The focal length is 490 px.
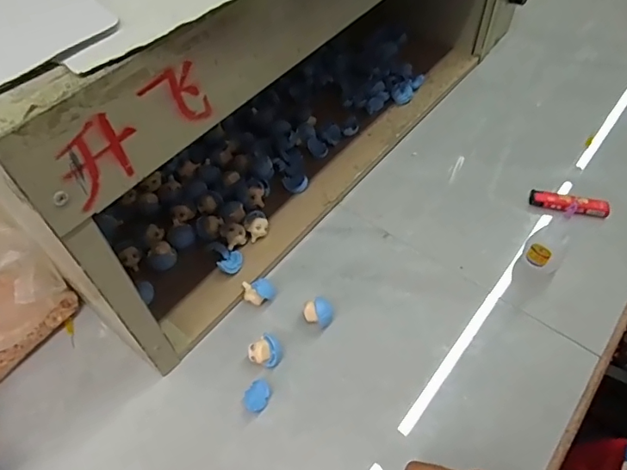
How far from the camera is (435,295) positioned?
0.472 meters

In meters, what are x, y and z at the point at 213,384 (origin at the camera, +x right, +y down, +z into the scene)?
(-0.087, 0.129, 0.422)

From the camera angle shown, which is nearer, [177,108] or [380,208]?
[177,108]

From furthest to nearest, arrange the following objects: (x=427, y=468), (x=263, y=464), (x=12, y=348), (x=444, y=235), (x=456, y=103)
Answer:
(x=456, y=103)
(x=444, y=235)
(x=12, y=348)
(x=263, y=464)
(x=427, y=468)

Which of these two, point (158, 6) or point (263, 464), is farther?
point (263, 464)

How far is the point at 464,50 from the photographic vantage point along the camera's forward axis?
66.0 centimetres

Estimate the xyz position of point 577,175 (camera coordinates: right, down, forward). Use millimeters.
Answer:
(294, -67, 542)

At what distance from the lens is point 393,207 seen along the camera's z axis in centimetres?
53.6

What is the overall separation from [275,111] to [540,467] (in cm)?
45.5

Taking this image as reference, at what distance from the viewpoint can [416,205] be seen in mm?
536

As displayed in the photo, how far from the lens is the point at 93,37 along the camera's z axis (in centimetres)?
24.5

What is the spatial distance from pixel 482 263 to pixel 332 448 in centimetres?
22.7

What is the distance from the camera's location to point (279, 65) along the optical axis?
0.340 metres

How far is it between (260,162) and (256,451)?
0.296m

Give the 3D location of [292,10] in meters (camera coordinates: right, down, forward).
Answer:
(-0.014, -0.148, 0.320)

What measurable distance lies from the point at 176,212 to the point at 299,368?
20.5 cm

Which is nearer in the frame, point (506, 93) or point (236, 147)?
point (236, 147)

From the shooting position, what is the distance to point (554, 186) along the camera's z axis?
21.42 inches

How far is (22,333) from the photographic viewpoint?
1.395 ft

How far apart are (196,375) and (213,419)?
0.042m

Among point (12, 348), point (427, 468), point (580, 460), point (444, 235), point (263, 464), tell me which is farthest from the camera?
point (580, 460)

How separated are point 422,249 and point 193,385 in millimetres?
258

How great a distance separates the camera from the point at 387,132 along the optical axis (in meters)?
0.582
